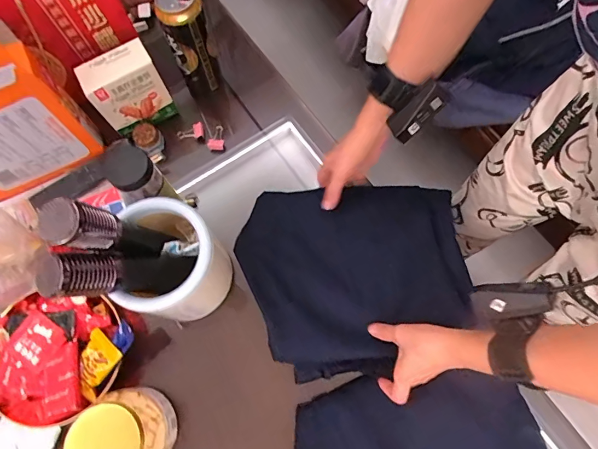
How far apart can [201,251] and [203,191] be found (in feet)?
7.800

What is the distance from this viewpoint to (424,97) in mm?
423

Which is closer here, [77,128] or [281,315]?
[281,315]

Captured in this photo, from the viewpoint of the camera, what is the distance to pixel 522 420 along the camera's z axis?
45.2 centimetres

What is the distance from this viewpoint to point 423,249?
521 mm

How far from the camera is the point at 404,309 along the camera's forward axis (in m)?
0.505

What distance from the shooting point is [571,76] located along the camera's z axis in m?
0.475

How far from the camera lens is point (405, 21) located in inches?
16.33

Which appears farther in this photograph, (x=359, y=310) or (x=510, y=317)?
(x=359, y=310)

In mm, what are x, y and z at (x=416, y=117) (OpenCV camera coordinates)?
(130, -117, 433)

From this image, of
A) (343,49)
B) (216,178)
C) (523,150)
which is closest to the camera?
(523,150)

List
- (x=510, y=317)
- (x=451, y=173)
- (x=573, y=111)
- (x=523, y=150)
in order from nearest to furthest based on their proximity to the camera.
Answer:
(x=510, y=317)
(x=573, y=111)
(x=523, y=150)
(x=451, y=173)

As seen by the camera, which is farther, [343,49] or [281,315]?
[343,49]

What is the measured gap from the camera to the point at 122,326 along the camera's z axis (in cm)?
49.0

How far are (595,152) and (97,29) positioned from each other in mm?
658

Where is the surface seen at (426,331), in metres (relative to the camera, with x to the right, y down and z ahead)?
(0.139, 0.116, 0.428)

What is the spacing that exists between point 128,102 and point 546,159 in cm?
58.7

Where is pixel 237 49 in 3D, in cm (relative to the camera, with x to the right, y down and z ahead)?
(-10.0, -28.5, 64.0)

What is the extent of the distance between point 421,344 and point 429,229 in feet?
0.547

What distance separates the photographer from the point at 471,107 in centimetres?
84.4

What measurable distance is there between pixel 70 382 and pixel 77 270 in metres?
0.211

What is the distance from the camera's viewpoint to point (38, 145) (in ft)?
1.797

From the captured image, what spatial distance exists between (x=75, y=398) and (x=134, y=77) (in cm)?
42.3
